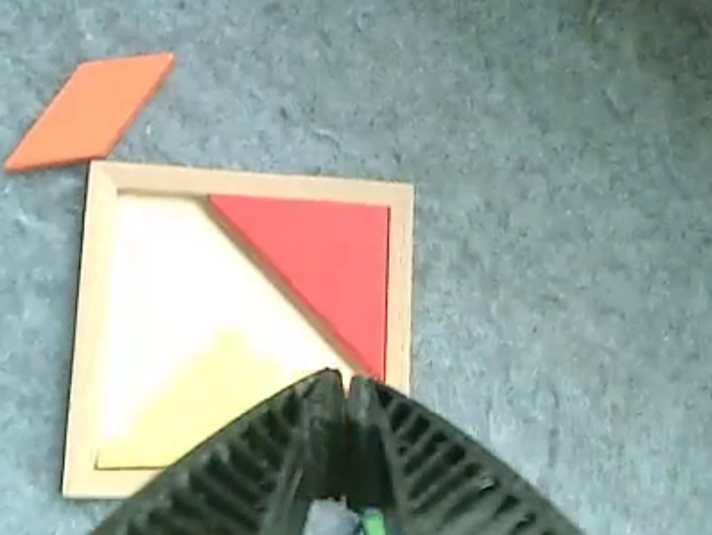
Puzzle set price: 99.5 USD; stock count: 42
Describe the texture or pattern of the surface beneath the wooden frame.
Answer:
The surface is a mottled blue-grey with lighter and darker flecks.
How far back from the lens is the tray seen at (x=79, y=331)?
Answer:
11.6 in.
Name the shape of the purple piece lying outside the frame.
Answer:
That piece is orange, a parallelogram.
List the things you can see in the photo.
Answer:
There is a square wooden puzzle frame, a red piece and a yellow piece inside it, an orange piece outside it, and dark ribbed gripper fingers.
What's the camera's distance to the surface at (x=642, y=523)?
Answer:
12.6 in.
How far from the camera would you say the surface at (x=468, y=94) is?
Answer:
13.2 in.
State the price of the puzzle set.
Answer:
The puzzle set costs 99.5 USD.
